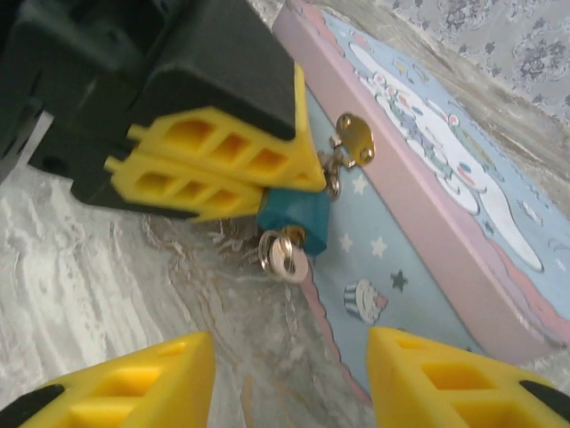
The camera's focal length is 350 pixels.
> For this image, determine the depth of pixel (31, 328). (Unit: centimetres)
15.4
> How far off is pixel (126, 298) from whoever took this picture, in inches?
6.8
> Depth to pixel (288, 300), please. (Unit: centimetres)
19.4
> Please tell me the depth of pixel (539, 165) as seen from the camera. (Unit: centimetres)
34.4
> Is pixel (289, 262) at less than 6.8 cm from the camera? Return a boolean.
false
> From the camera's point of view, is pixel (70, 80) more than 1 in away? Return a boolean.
true
